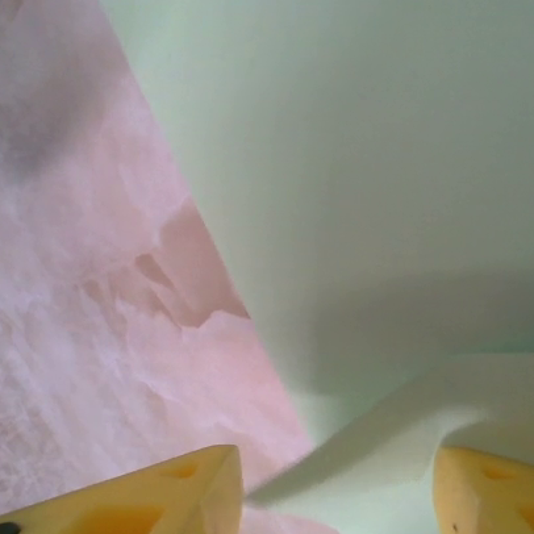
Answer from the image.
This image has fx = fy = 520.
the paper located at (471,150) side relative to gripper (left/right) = Right.
